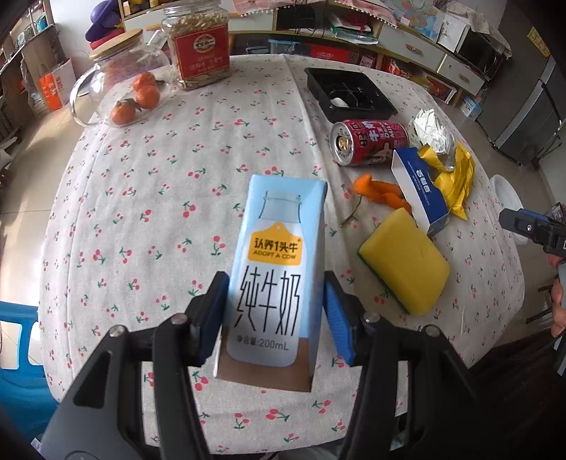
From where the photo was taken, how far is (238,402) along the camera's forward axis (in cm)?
12.4

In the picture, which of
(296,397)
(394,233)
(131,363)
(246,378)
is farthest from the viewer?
(394,233)

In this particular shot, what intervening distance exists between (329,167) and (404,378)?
0.231 m

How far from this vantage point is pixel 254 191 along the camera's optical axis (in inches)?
4.69

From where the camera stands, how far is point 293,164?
22.0cm

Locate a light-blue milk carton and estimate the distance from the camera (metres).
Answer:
(276,268), 0.101 metres

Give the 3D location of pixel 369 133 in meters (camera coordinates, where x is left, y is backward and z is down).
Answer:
(-0.098, -0.194, -0.090)

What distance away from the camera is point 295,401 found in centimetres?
12.6

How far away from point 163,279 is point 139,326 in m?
0.048

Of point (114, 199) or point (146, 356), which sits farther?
point (114, 199)

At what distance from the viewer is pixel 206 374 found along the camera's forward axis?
5.26 inches

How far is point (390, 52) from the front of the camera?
2.632 feet

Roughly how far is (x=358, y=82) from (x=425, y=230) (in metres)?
0.273

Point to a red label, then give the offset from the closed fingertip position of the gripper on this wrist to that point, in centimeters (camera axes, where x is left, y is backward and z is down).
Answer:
[198,46], offset (10.5, -8.7, -28.1)

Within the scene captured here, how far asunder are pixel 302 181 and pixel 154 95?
27.9 cm

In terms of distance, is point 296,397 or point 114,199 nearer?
point 296,397

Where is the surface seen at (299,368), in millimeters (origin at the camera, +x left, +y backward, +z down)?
(-11, -81, 65)

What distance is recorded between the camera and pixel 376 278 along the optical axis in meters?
0.176

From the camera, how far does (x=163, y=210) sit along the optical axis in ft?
0.622
